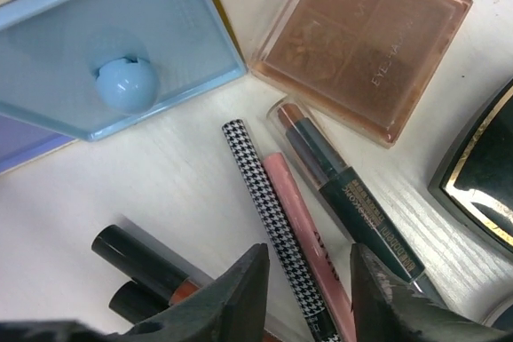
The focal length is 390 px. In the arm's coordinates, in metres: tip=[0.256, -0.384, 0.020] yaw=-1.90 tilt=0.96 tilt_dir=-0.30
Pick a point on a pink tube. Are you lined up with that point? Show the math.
Pink tube: pixel (300, 211)
Going straight down, the gripper lands at: (309, 251)
Gap right in the image ≈ -0.003 m
Gap up in the image ≈ 0.016 m
Image right, in the arm's axes = (cos(yaw), sin(yaw)) = (cos(-1.90), sin(-1.90)) = (-0.323, -0.946)
Image up, in the arm's axes = (-sin(yaw), cos(yaw)) = (0.946, -0.323)
Move = gap right * image right + gap up * image up = -0.003 * (-0.323, -0.946) + 0.016 * (0.946, -0.323) = (0.016, -0.002) m
Target = tip + move = (0.256, -0.384) + (0.016, -0.002) = (0.272, -0.386) m
Distance to move = sqrt(0.016^2 + (-0.002)^2) = 0.016 m
Lined up (within 0.02 m)? 0.016 < 0.02, so yes
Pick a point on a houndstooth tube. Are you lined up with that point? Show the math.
Houndstooth tube: pixel (269, 202)
Going straight down, the gripper lands at: (309, 251)
Gap right in the image ≈ -0.016 m
Gap up in the image ≈ 0.020 m
Image right, in the arm's axes = (cos(yaw), sin(yaw)) = (cos(-1.90), sin(-1.90)) = (-0.323, -0.946)
Image up, in the arm's axes = (-sin(yaw), cos(yaw)) = (0.946, -0.323)
Move = gap right * image right + gap up * image up = -0.016 * (-0.323, -0.946) + 0.020 * (0.946, -0.323) = (0.024, 0.009) m
Target = tip + move = (0.256, -0.384) + (0.024, 0.009) = (0.280, -0.375) m
Distance to move = sqrt(0.024^2 + 0.009^2) = 0.026 m
Lined up (within 0.02 m)? 0.026 >= 0.02, so no
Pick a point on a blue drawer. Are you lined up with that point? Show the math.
Blue drawer: pixel (82, 51)
Going straight down, the gripper lands at: (309, 251)
Gap right in the image ≈ -0.061 m
Gap up in the image ≈ 0.059 m
Image right, in the arm's axes = (cos(yaw), sin(yaw)) = (cos(-1.90), sin(-1.90)) = (-0.323, -0.946)
Image up, in the arm's axes = (-sin(yaw), cos(yaw)) = (0.946, -0.323)
Move = gap right * image right + gap up * image up = -0.061 * (-0.323, -0.946) + 0.059 * (0.946, -0.323) = (0.076, 0.039) m
Target = tip + move = (0.256, -0.384) + (0.076, 0.039) = (0.332, -0.345) m
Distance to move = sqrt(0.076^2 + 0.039^2) = 0.085 m
Lined up (within 0.02 m)? 0.085 >= 0.02, so no
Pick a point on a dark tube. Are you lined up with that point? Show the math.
Dark tube: pixel (349, 198)
Going straight down, the gripper lands at: (309, 251)
Gap right in the image ≈ 0.015 m
Gap up in the image ≈ 0.021 m
Image right, in the arm's axes = (cos(yaw), sin(yaw)) = (cos(-1.90), sin(-1.90)) = (-0.323, -0.946)
Image up, in the arm's axes = (-sin(yaw), cos(yaw)) = (0.946, -0.323)
Move = gap right * image right + gap up * image up = 0.015 * (-0.323, -0.946) + 0.021 * (0.946, -0.323) = (0.015, -0.021) m
Target = tip + move = (0.256, -0.384) + (0.015, -0.021) = (0.271, -0.405) m
Distance to move = sqrt(0.015^2 + (-0.021)^2) = 0.026 m
Lined up (within 0.02 m)? 0.026 >= 0.02, so no
